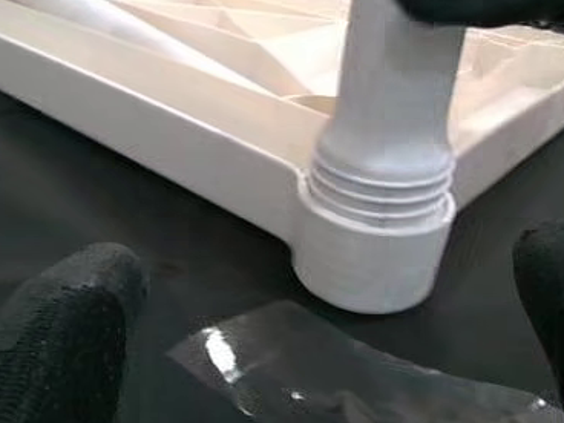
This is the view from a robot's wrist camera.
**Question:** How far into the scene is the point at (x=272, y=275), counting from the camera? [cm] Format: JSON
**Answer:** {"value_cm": 24.6}

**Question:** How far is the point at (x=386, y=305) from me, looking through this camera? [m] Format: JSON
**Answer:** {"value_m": 0.227}

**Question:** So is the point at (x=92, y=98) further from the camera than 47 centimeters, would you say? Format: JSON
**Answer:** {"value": false}

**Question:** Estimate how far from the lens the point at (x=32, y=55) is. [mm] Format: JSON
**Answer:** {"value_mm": 331}

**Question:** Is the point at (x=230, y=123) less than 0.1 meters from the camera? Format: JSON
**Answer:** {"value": false}

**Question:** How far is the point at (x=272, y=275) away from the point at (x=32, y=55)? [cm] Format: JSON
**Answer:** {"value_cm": 18.7}

